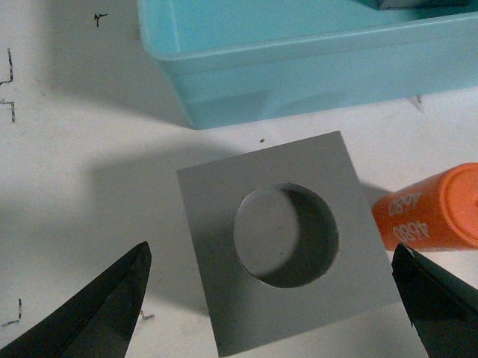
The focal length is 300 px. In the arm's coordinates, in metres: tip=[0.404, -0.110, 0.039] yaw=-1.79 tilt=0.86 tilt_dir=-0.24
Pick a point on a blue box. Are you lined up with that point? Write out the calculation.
Blue box: pixel (241, 61)
Where the gripper would land, going straight down: (252, 259)
Gap right in the image ~ -0.009 m
Gap up in the image ~ 0.095 m
Image right, in the arm's axes = (cos(yaw), sin(yaw)) = (cos(-1.79), sin(-1.79)) = (-0.217, -0.976)
Image up, in the arm's axes = (-sin(yaw), cos(yaw)) = (0.976, -0.217)
Move = gap right * image right + gap up * image up = -0.009 * (-0.217, -0.976) + 0.095 * (0.976, -0.217) = (0.095, -0.012) m
Goal = tip + move = (0.404, -0.110) + (0.095, -0.012) = (0.499, -0.122) m
Distance to move = sqrt(0.095**2 + (-0.012)**2) = 0.096 m
Lined up (within 0.02 m)? 0.096 >= 0.02, so no
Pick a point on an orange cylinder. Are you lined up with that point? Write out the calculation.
Orange cylinder: pixel (430, 215)
Where the gripper would land, going straight down: (252, 259)
Gap right in the image ~ 0.095 m
Gap up in the image ~ 0.024 m
Image right, in the arm's axes = (cos(yaw), sin(yaw)) = (cos(-1.79), sin(-1.79)) = (-0.217, -0.976)
Image up, in the arm's axes = (-sin(yaw), cos(yaw)) = (0.976, -0.217)
Move = gap right * image right + gap up * image up = 0.095 * (-0.217, -0.976) + 0.024 * (0.976, -0.217) = (0.003, -0.098) m
Goal = tip + move = (0.404, -0.110) + (0.003, -0.098) = (0.407, -0.208) m
Distance to move = sqrt(0.003**2 + (-0.098)**2) = 0.098 m
Lined up (within 0.02 m)? 0.098 >= 0.02, so no
